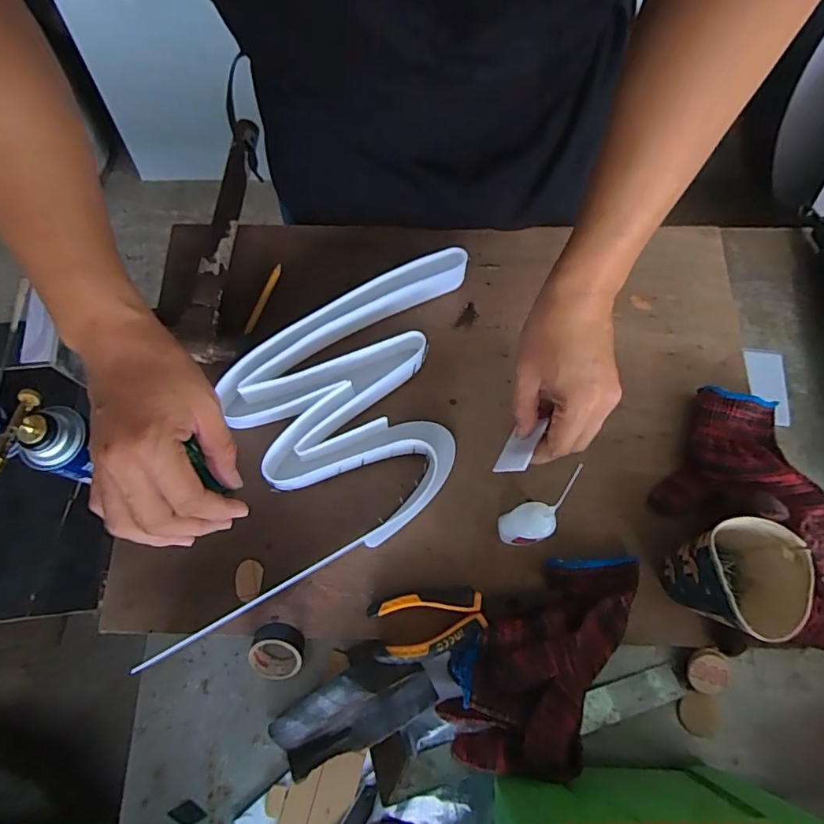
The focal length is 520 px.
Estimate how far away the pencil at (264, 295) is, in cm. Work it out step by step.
Edges: (280, 264), (245, 335)
Actual size across the line of sight: about 8.1 cm
Size in the image = sqrt((280 - 245)^2 + (335 - 264)^2) = 79 px
Distance = focal length * actual size / size in the image = 520 * 8.1 / 79 = 53.3 cm
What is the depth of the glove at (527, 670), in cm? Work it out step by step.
Edges: (568, 560), (499, 774)
Actual size across the line of sight: about 18.0 cm
Size in the image = sqrt((568 - 499)^2 + (774 - 560)^2) = 225 px
Distance = focal length * actual size / size in the image = 520 * 18.0 / 225 = 41.6 cm
